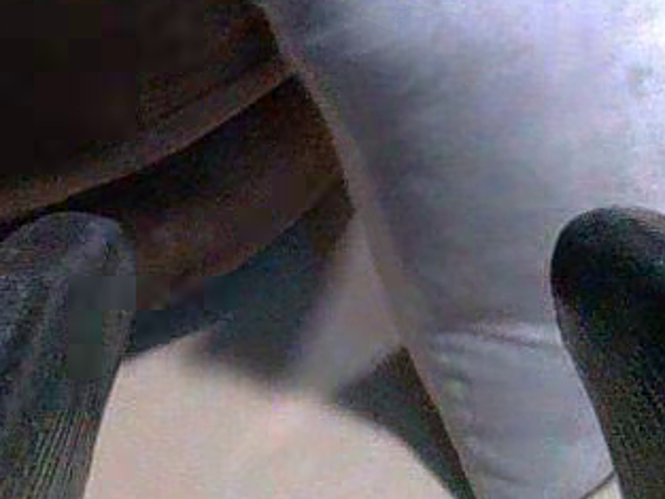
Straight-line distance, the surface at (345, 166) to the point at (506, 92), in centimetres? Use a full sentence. Measured point to point, the surface at (345, 166) and the point at (506, 92) are 8.7 cm apart.
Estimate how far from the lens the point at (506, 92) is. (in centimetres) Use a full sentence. The photo places the point at (506, 92) at a depth of 37.6 cm.
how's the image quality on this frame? It's soft and grainy, with visible compression artifacts and very dark areas at the upper left.
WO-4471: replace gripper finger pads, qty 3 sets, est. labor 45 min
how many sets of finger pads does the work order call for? It calls for 3 sets of finger pads.
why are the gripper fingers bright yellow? They're not yellow, they're black or dark grey.
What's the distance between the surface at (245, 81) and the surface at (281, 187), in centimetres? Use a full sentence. Measured in 3D, the distance from the surface at (245, 81) to the surface at (281, 187) is 13.0 cm.
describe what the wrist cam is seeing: Two dark ribbed gripper fingers frame a close view of a pale grey, fabric-like object on the right, dark brown shapes at upper left and a light beige surface below.
